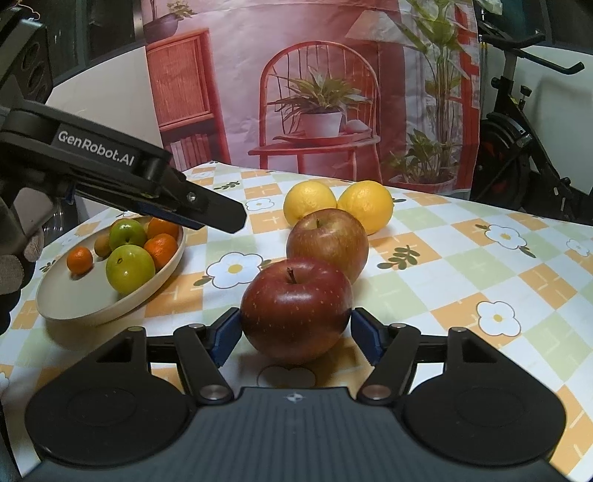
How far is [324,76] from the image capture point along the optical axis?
76.7 centimetres

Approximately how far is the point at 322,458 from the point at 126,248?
0.785 ft

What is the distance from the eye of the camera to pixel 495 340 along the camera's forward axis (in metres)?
0.148

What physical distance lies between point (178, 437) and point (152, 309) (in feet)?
0.672

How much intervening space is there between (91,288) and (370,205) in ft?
1.013

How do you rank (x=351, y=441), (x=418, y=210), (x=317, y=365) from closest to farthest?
(x=351, y=441)
(x=317, y=365)
(x=418, y=210)

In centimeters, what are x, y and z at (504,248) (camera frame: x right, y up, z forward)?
(22.8, -0.4, 23.6)

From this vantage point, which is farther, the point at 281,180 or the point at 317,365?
the point at 281,180

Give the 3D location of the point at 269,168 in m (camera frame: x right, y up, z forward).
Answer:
(-0.088, 0.257, 0.905)

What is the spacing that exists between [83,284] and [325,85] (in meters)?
0.851

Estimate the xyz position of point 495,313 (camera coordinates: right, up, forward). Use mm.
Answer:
(155, -54, 167)

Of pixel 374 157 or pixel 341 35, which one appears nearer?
pixel 341 35

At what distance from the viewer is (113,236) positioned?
0.256 meters

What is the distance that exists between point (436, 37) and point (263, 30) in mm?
650

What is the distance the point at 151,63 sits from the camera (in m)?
0.632

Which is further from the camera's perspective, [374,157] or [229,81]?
[374,157]

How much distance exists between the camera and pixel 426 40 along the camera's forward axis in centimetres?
72.7

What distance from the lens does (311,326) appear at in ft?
0.371

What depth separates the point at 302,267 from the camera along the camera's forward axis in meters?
0.138

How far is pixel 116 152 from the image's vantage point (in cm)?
8.7

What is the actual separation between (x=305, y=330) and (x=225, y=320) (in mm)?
35

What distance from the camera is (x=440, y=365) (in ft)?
0.429

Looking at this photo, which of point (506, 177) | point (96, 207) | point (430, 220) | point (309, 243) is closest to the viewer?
point (309, 243)
